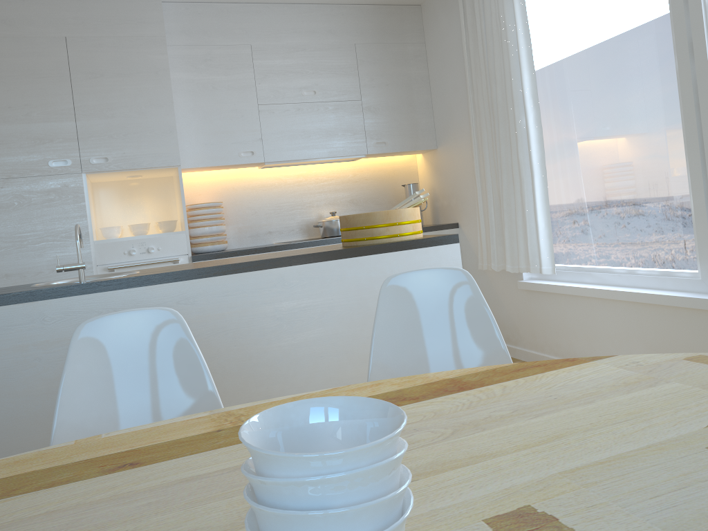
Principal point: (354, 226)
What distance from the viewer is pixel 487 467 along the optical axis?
786 mm

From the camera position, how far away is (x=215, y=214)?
440 cm

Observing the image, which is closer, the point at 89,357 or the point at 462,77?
the point at 89,357

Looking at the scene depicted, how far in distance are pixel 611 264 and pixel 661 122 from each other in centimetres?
82

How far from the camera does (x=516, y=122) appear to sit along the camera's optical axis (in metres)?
3.71

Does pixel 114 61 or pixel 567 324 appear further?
pixel 114 61

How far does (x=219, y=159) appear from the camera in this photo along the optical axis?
14.1 ft

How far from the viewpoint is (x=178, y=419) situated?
1153 mm

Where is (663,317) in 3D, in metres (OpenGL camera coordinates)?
(1.50, -0.44, -2.96)

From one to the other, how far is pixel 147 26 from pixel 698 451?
3.99 metres

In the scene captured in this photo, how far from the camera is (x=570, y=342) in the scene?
3.63 meters

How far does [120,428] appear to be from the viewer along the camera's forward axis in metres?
1.48

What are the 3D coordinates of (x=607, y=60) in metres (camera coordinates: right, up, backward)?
(1.34, 0.88, -3.23)

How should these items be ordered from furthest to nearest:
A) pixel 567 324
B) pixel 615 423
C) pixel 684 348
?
pixel 567 324 → pixel 684 348 → pixel 615 423

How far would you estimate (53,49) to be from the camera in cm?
378

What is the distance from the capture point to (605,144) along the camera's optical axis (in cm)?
331

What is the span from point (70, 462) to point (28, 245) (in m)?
3.12

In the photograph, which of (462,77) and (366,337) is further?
(462,77)

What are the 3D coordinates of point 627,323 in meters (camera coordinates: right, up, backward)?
(1.42, -0.50, -3.18)

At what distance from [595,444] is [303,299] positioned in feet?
5.53

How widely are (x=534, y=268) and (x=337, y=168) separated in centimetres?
194

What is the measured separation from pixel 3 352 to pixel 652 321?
2823 millimetres

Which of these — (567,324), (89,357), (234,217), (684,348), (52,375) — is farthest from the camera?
(234,217)
